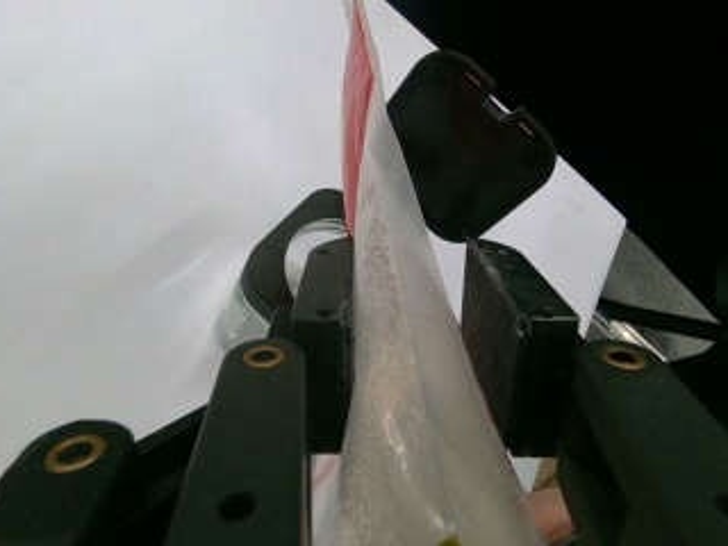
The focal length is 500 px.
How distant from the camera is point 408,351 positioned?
8.3 cm

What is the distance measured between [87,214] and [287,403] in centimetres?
25.0

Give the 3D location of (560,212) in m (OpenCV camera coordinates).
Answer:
(0.172, -0.053, 0.431)

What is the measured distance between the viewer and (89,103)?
0.956 ft

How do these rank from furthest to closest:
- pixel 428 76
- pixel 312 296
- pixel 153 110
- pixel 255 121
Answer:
pixel 255 121, pixel 153 110, pixel 428 76, pixel 312 296

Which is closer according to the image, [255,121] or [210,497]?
[210,497]

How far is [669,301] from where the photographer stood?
56.29 inches

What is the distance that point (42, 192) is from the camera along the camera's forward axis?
10.26 inches

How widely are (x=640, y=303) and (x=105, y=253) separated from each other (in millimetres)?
1445

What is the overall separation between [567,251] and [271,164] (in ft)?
0.83

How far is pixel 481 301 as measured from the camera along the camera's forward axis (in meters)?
0.10

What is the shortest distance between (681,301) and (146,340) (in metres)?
1.58

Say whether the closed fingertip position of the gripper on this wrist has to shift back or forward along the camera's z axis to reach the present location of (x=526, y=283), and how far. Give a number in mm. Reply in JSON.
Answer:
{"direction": "back", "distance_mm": 21}

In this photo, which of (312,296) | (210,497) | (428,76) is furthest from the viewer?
(428,76)

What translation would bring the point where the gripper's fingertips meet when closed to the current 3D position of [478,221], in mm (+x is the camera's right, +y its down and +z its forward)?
(42, -25, 108)

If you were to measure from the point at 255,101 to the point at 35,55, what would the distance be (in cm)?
13.1

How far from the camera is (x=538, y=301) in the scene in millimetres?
83

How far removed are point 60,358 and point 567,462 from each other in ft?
0.78

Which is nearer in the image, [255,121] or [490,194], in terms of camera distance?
[490,194]

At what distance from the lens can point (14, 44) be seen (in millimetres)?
286

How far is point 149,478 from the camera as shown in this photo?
6.6 cm

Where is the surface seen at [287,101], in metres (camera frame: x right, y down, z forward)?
(-0.055, -0.124, 0.357)

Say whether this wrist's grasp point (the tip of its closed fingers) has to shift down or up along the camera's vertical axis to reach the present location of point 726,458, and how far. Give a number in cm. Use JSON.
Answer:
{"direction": "down", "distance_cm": 1.9}

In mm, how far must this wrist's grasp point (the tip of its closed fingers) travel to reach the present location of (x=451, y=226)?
121

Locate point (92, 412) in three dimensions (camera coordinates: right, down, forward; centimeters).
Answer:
(-12.8, 6.6, 23.2)

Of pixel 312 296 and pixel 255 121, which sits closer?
pixel 312 296

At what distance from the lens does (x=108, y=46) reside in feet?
1.02
